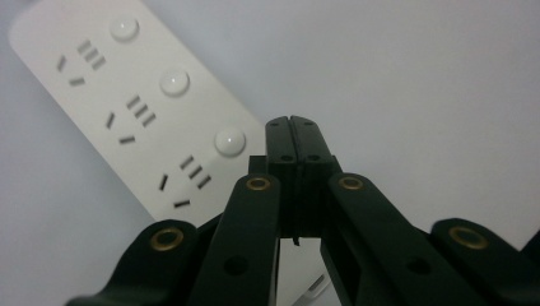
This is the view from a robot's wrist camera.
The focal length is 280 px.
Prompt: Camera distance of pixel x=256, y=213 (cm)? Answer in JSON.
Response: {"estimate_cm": 6.5}

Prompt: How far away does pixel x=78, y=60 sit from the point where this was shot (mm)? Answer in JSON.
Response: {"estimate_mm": 145}

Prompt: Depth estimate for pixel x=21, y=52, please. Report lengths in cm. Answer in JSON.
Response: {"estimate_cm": 14.5}

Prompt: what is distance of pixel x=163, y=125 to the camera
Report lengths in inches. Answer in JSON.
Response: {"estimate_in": 5.5}

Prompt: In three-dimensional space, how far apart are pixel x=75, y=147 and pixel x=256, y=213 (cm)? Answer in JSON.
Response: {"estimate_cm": 15.6}

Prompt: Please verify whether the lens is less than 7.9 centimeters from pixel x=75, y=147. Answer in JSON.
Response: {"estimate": false}

